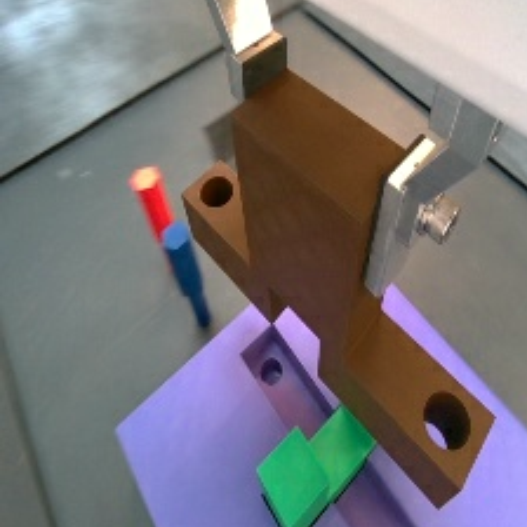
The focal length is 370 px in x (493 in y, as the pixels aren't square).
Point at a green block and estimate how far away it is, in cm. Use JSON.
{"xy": [295, 488], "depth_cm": 20.2}
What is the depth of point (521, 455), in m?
0.258
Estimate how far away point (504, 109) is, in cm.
6.3
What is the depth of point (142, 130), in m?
0.507
